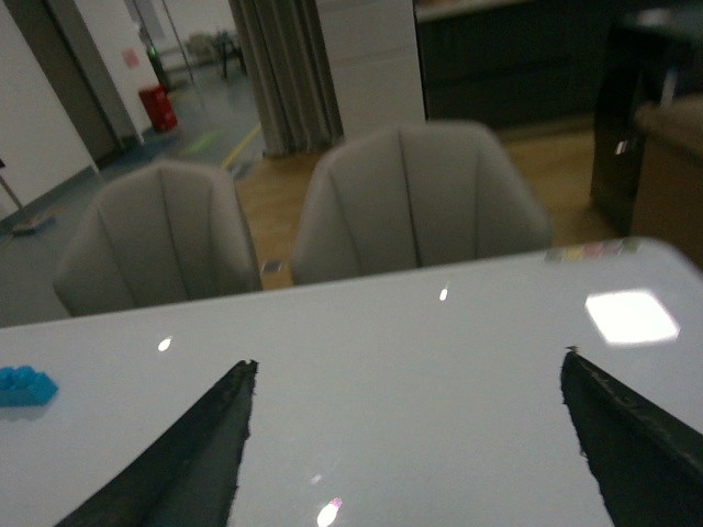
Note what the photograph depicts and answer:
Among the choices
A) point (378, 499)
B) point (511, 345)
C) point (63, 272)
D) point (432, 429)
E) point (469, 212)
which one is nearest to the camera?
point (378, 499)

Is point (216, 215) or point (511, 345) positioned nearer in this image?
point (511, 345)

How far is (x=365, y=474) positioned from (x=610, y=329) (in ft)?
1.16

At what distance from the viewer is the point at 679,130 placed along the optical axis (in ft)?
4.08

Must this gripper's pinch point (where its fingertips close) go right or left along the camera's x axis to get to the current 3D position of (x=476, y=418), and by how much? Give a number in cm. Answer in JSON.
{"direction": "right", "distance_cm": 13.0}

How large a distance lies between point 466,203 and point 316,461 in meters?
0.56

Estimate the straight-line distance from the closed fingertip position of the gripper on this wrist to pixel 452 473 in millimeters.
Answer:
394

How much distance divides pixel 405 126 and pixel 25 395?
78.4cm

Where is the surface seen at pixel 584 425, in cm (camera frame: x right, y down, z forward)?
(4.8, 3.2, 8.9)

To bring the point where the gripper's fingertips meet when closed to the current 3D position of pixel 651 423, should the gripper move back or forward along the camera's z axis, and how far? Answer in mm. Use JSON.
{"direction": "back", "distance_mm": 27}

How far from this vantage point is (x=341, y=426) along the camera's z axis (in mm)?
508

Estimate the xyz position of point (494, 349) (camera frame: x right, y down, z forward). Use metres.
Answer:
(0.183, 0.104, 0.560)

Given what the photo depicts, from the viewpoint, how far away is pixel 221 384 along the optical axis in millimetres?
89

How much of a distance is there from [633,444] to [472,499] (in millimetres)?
391

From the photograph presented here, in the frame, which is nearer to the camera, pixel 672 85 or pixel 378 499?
pixel 378 499

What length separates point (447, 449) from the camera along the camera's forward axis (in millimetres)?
459

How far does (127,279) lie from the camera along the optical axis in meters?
1.03

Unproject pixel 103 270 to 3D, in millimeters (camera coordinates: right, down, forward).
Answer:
(-567, 4, 992)

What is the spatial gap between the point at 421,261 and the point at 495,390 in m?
0.41

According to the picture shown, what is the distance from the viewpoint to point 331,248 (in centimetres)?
82.9

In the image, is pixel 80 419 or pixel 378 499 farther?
pixel 80 419

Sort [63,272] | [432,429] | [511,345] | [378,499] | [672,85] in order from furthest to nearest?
[672,85] → [63,272] → [511,345] → [432,429] → [378,499]

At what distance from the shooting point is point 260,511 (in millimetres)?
440

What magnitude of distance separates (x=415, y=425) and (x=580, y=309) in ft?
0.93

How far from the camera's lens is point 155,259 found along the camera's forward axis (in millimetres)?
1001

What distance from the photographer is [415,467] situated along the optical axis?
44.9cm

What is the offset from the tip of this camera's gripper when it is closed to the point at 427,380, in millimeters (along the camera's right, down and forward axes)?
(86, 115, 439)
